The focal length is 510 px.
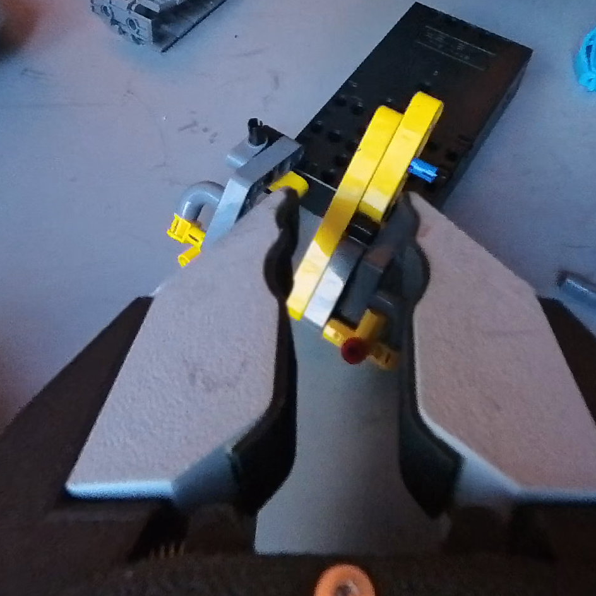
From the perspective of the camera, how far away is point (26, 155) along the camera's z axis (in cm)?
21.9

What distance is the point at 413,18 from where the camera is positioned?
20.3cm

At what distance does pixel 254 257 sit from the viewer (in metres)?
0.105

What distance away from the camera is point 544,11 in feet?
0.768

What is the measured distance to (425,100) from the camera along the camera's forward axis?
13.7 cm

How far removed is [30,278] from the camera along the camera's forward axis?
196mm

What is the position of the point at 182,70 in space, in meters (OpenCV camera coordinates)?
(-0.053, -0.108, 0.233)

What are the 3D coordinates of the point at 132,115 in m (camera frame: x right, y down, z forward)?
(-0.071, -0.082, 0.224)

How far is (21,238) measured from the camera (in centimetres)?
20.3

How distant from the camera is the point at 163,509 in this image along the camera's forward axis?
68 mm

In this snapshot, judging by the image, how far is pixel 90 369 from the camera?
0.085 metres
